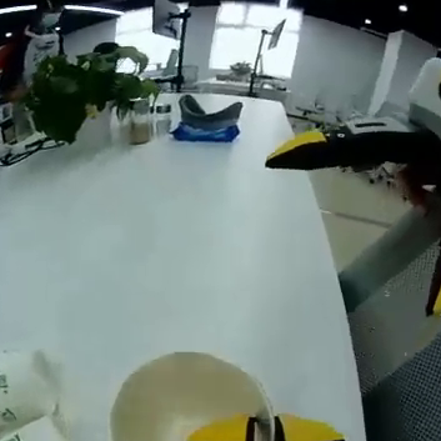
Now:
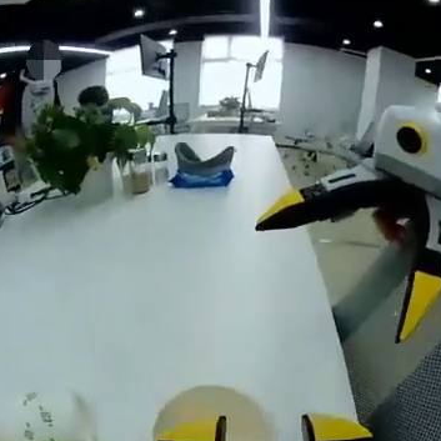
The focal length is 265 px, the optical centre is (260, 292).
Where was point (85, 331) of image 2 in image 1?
[62, 283]
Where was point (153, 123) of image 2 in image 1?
[159, 81]
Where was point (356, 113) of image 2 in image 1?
[370, 91]
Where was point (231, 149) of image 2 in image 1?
[239, 104]
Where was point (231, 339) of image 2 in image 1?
[224, 297]
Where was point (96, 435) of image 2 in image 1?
[59, 405]
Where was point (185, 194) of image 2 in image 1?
[187, 147]
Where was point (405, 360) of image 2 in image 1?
[418, 335]
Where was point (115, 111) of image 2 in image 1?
[120, 60]
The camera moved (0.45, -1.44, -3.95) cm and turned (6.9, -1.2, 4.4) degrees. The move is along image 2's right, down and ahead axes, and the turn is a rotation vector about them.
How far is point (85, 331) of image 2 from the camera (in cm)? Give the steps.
Match in image 1: (62, 283)
Lens distortion: too large to triangulate
Depth ≈ 28.6 cm
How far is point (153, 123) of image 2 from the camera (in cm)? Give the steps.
Match in image 1: (159, 81)
Lens distortion: too large to triangulate
Depth ≈ 163.6 cm
